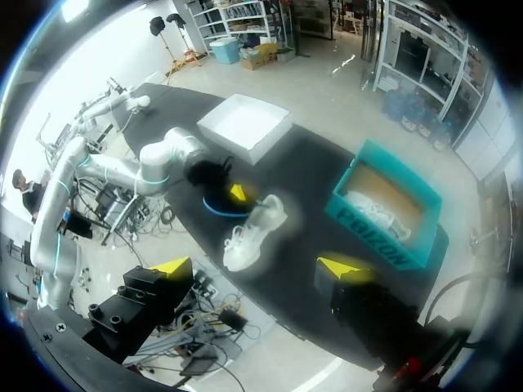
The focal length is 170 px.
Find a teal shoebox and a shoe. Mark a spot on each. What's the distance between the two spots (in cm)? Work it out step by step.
Teal shoebox: pixel (377, 175), depth ≈ 59.1 cm
Shoe: pixel (267, 216), depth ≈ 56.9 cm
Offset in the image plane ≈ 49.6 cm
Depth offset = 59.1 − 56.9 = 2.2 cm
Total distance = √(offset in the image plane² + depth offset²) = √(49.6² + 2.2²) = 49.6 cm
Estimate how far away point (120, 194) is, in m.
1.562
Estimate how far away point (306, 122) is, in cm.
183.9
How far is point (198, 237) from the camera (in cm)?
64.9
